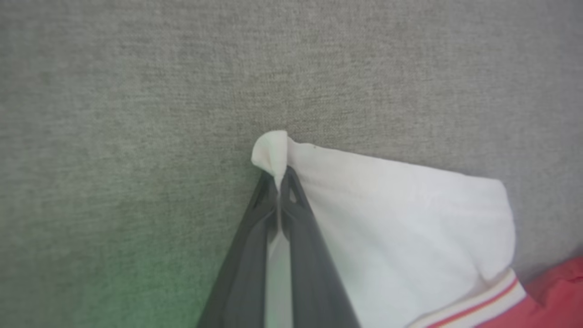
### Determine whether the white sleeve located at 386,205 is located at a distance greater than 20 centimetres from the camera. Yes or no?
no

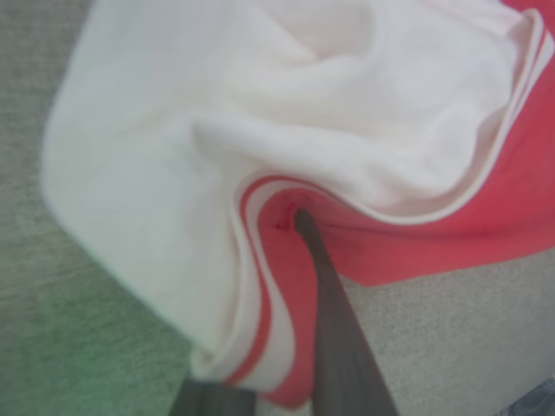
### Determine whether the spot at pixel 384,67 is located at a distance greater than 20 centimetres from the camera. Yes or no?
no

